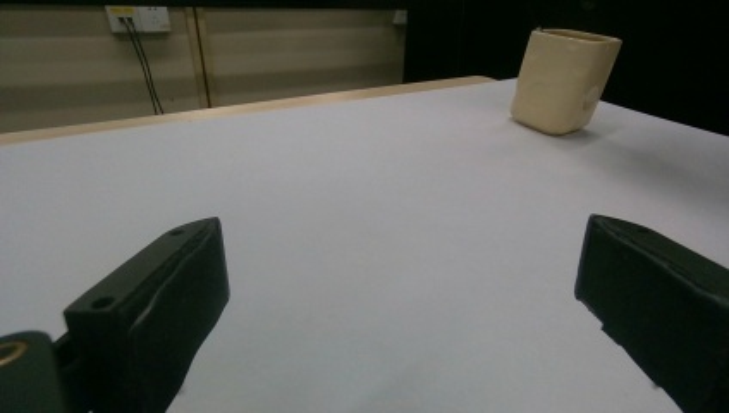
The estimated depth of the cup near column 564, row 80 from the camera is 0.419 m.
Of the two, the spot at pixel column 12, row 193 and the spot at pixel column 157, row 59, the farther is the spot at pixel column 157, row 59.
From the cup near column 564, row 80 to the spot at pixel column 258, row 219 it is 0.369 m.
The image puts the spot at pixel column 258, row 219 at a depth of 0.273 m.
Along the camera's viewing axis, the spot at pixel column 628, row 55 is 0.932 m out.
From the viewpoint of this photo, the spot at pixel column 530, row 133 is 0.460 m away.
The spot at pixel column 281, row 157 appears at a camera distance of 0.357 m.
